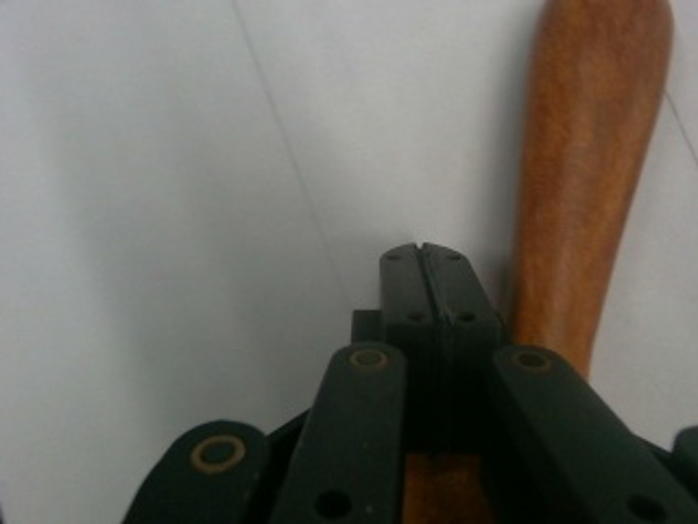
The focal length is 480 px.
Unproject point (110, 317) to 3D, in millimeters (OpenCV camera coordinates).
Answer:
(-64, 15, 130)

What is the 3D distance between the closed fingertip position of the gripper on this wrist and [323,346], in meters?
0.03

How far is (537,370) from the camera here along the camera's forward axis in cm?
6.6

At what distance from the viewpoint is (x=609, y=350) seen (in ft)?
0.37

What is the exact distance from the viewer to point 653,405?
11.0cm

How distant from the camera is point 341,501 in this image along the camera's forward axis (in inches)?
1.86

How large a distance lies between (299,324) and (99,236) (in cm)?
6.0

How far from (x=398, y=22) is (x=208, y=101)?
0.05m

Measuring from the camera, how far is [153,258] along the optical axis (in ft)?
0.42

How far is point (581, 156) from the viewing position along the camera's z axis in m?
0.09

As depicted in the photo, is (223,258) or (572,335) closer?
(572,335)

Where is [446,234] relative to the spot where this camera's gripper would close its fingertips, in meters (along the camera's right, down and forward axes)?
(0.009, -0.013, 0.006)

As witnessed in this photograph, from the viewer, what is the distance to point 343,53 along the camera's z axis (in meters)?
0.12

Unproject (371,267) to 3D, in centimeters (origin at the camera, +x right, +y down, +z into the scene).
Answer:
(0.6, 0.1, 12.1)

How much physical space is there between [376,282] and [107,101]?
0.09 m

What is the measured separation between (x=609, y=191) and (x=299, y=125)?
7.6 centimetres

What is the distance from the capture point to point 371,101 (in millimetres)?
122

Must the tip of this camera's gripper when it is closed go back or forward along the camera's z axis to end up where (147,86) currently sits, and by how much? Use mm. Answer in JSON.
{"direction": "forward", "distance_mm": 19}

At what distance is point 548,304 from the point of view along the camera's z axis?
0.09 metres

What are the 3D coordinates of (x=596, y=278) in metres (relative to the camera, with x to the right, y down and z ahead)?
(0.049, 0.003, 0.091)

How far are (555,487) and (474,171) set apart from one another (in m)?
0.08

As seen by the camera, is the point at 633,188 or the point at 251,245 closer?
the point at 633,188

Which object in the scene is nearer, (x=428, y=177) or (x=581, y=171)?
(x=581, y=171)

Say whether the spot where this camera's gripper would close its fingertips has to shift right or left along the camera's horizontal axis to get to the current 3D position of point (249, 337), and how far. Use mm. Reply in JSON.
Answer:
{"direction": "left", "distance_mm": 41}
